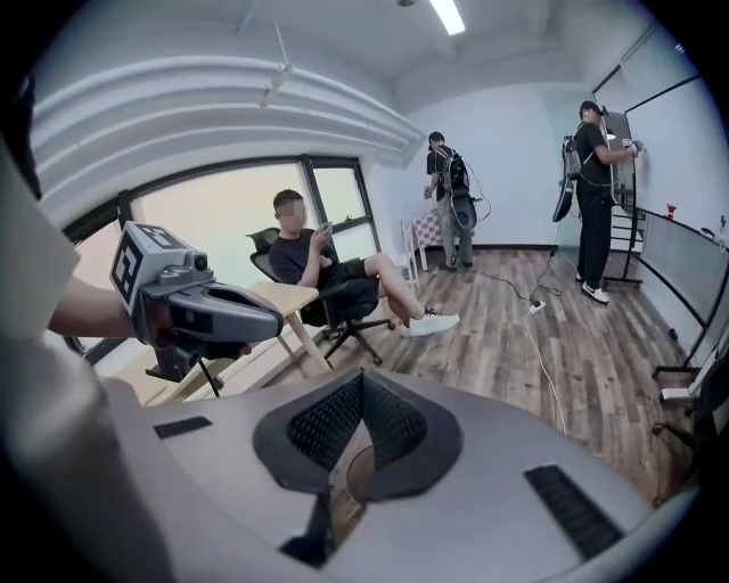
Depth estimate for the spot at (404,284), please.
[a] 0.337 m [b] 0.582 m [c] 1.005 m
[c] 1.005 m

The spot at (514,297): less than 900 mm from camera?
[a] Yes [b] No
[b] No

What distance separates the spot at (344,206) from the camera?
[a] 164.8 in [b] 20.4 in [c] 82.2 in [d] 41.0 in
[c] 82.2 in

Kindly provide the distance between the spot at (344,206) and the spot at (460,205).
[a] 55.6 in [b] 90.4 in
[a] 55.6 in

